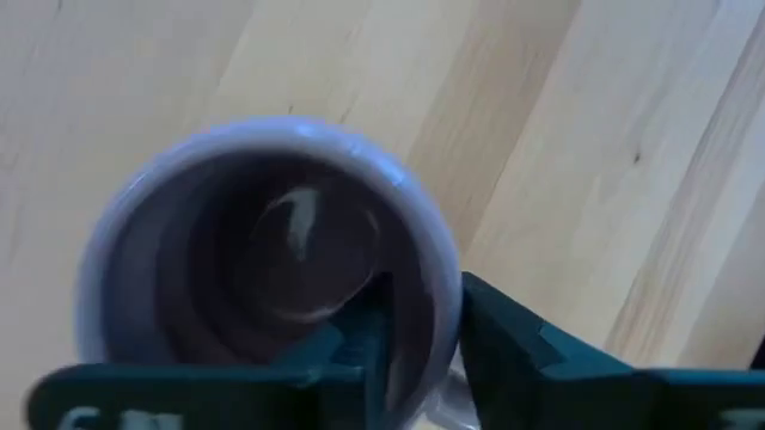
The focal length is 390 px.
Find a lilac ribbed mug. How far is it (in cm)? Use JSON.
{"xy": [275, 214], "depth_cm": 17.2}
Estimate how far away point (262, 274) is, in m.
0.173
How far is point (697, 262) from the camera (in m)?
0.218
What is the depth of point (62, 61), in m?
0.170
